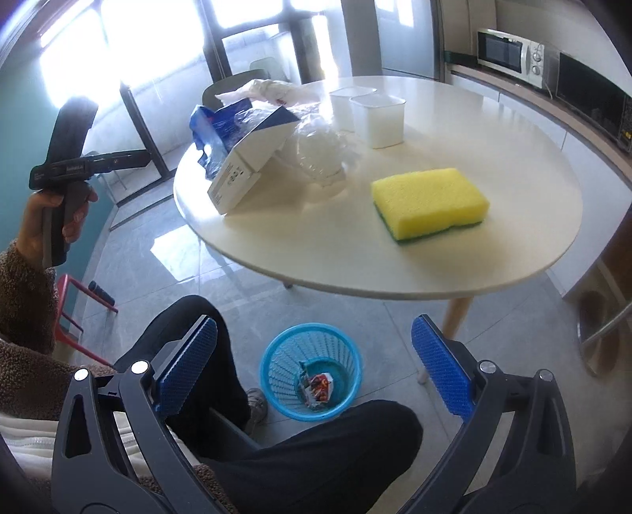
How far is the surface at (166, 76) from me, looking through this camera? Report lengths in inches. 61.5
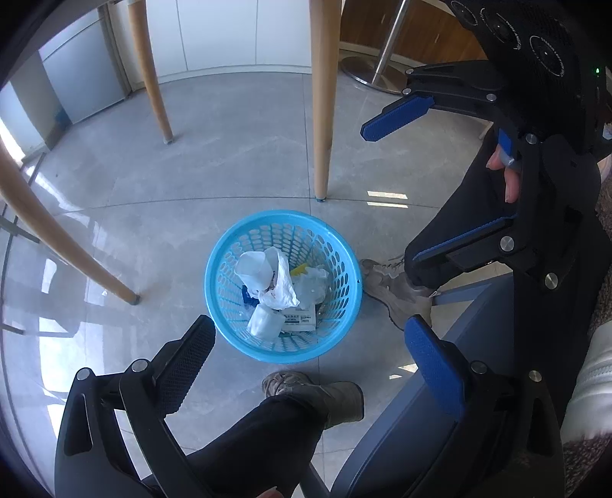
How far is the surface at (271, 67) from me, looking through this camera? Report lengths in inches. 36.2
